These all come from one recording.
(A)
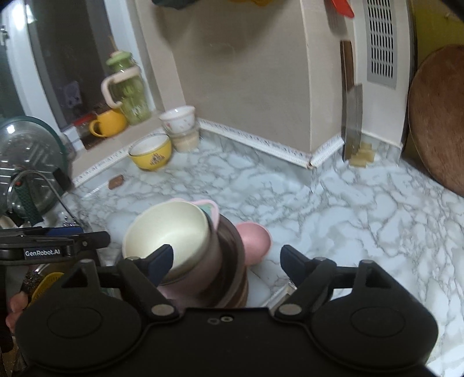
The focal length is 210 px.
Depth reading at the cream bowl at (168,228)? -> Approximately 0.29 metres.
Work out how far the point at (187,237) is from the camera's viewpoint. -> Approximately 0.29 metres.
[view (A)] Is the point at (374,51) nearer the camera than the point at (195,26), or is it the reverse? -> The point at (374,51).
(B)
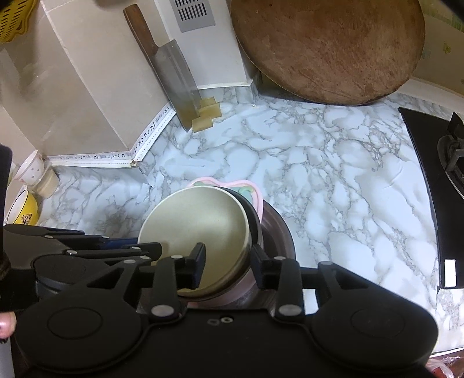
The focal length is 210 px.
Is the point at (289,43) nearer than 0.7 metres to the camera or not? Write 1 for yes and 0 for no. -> 1
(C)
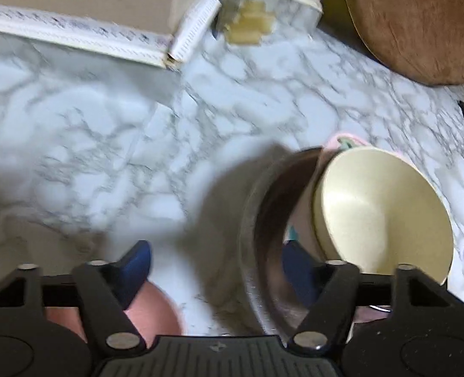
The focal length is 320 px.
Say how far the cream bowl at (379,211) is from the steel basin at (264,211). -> Approximately 0.10 metres.
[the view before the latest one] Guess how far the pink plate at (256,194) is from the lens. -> Approximately 0.21 metres.
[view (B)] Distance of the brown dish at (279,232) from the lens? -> Approximately 0.20 metres.
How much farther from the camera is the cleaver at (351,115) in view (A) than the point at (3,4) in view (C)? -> 0.19 metres.
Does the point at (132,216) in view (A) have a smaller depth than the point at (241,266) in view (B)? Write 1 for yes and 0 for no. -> 0
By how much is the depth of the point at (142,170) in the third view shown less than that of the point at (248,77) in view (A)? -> 0.14 metres.
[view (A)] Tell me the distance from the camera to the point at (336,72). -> Approximately 0.34 metres.
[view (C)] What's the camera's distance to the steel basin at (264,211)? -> Approximately 0.21 metres.
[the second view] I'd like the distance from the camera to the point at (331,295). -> Approximately 0.06 metres.
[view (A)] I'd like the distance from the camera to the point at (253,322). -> Approximately 0.05 metres.
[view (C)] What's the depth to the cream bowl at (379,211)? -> Approximately 0.23 metres.
